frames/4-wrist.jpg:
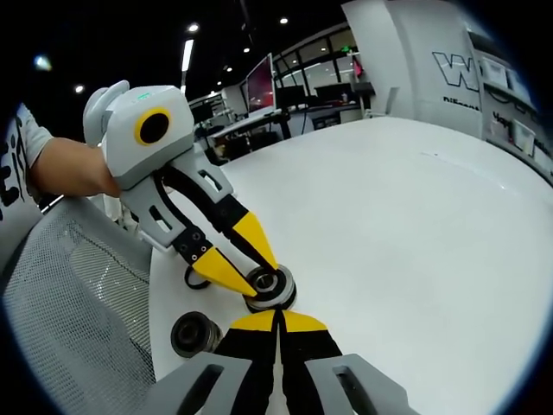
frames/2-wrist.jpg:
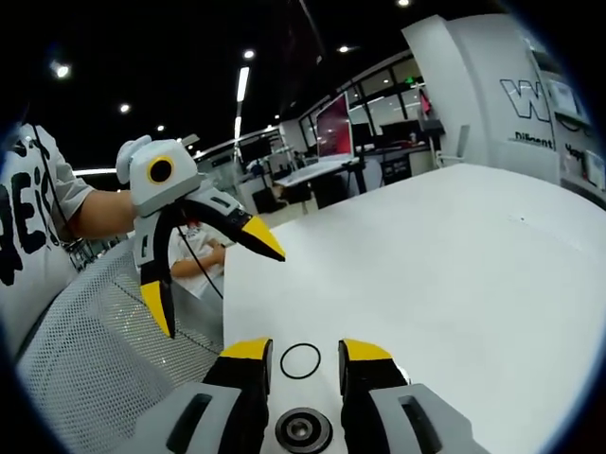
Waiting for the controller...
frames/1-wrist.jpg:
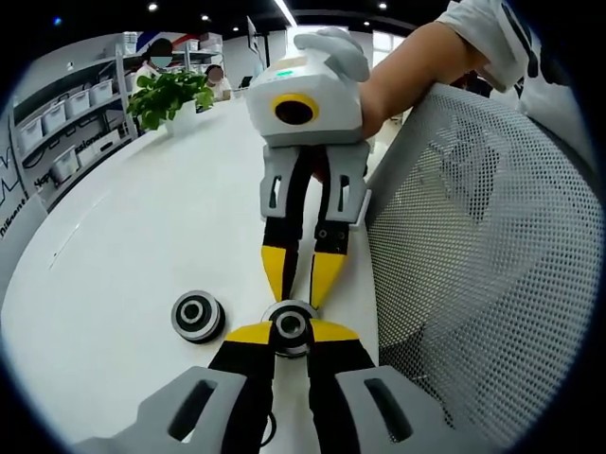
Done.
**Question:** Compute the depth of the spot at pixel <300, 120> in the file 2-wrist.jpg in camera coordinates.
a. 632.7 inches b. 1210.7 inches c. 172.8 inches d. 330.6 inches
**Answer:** c. 172.8 inches

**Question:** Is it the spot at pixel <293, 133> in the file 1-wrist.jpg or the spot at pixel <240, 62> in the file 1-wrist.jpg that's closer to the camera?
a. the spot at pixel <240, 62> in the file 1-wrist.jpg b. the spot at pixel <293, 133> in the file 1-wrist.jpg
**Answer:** b. the spot at pixel <293, 133> in the file 1-wrist.jpg

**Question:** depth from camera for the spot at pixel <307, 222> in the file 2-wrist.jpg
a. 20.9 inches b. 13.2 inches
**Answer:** a. 20.9 inches

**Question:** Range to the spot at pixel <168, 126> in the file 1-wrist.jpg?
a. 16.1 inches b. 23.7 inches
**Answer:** b. 23.7 inches

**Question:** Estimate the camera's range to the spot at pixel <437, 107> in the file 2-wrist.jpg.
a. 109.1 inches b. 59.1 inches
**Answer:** b. 59.1 inches

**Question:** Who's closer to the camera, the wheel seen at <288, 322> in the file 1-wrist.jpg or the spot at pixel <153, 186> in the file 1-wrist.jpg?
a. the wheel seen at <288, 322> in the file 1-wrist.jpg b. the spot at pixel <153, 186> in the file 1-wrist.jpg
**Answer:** a. the wheel seen at <288, 322> in the file 1-wrist.jpg

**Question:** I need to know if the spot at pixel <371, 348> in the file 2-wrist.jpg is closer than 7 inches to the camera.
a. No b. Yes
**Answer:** b. Yes

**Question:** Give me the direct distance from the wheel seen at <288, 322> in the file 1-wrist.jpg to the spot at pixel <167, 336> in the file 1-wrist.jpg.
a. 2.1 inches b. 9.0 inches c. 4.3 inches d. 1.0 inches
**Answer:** c. 4.3 inches

